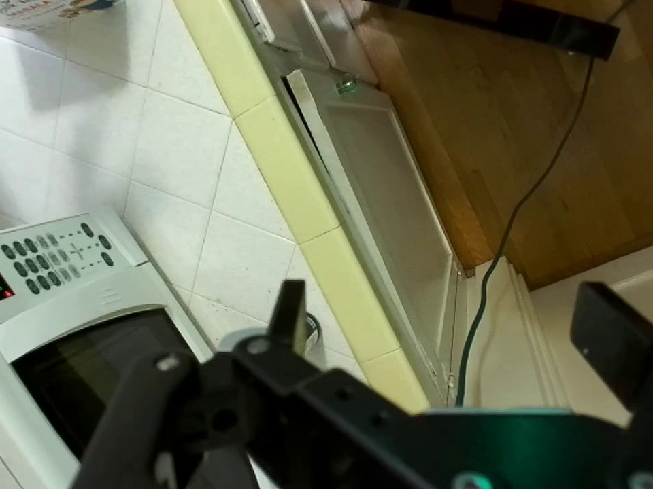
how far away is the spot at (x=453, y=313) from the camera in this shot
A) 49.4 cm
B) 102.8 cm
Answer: B
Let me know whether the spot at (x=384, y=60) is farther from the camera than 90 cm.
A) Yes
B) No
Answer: A
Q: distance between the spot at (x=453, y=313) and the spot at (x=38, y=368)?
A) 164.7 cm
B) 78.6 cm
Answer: B
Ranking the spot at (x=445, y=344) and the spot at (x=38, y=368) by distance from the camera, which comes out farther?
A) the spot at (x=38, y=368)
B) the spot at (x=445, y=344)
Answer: B
